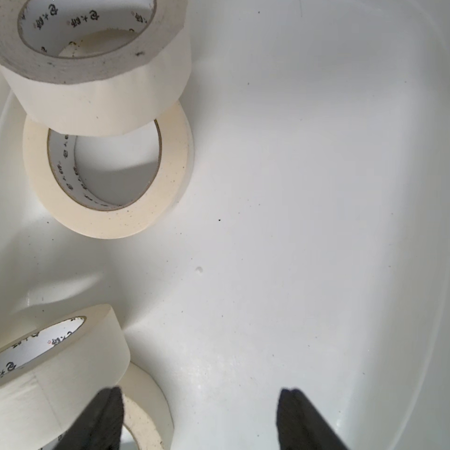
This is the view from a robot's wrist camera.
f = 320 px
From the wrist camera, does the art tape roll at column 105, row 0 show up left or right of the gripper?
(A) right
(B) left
B
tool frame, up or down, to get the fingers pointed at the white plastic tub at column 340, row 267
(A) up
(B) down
B
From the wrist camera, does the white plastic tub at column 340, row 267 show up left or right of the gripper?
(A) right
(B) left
A
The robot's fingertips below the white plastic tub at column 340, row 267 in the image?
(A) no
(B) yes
B
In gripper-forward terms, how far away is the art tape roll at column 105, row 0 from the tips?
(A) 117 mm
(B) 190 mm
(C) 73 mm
B
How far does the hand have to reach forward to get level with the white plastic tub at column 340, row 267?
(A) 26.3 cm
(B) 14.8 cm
B
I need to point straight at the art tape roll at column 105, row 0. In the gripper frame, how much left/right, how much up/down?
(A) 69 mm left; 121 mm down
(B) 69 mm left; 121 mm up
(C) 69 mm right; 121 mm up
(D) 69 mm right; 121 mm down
B
